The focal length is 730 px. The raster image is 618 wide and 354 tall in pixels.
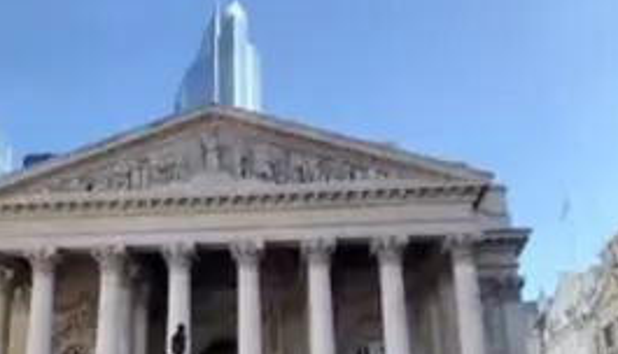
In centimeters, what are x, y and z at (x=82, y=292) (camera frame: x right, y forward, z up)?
(-1179, 3618, -595)

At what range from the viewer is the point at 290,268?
121 ft

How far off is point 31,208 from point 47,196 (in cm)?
93

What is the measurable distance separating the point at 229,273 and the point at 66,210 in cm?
903

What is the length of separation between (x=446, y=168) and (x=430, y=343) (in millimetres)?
8622

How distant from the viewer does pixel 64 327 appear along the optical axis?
35664 mm

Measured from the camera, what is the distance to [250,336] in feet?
97.4

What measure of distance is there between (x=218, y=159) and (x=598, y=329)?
58.9m

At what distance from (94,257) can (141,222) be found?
279 centimetres

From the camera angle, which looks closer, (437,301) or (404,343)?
(404,343)

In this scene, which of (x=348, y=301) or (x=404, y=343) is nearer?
(x=404, y=343)

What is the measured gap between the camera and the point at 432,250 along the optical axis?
35.4 metres

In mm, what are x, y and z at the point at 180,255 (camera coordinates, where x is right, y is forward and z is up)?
(-5738, 31538, -3468)

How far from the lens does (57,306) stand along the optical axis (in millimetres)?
35746

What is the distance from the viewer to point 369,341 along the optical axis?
36633mm

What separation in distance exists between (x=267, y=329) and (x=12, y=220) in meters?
13.5

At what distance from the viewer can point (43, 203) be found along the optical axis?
32.4 m

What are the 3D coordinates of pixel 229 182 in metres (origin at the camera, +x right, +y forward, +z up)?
(-3.73, 33.36, -0.32)

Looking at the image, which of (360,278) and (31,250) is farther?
(360,278)

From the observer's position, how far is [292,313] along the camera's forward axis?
3642cm

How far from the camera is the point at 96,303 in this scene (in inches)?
1424
